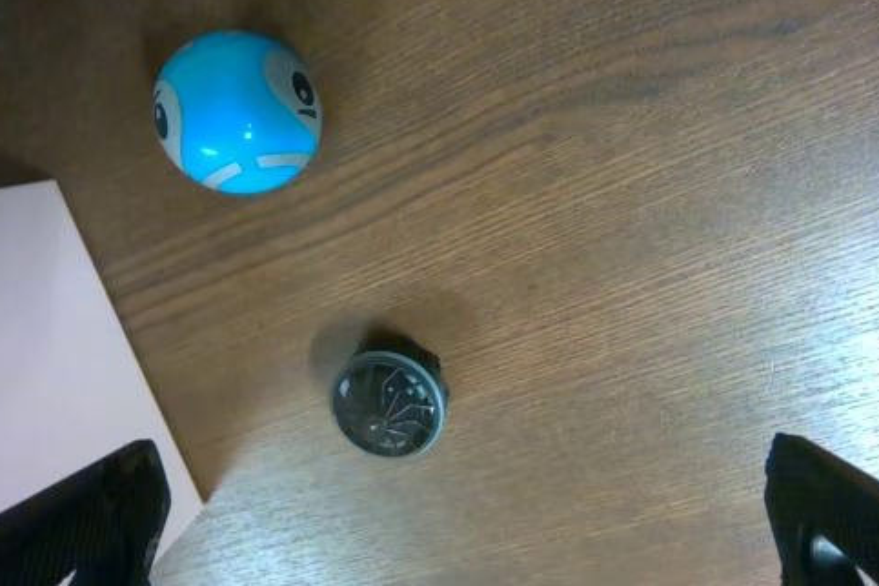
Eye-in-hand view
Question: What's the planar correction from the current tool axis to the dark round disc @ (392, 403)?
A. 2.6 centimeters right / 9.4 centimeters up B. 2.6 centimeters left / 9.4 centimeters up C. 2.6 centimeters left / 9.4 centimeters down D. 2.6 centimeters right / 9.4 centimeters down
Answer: C.

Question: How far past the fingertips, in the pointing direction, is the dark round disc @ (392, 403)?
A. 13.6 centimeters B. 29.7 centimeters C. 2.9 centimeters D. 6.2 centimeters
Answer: A.

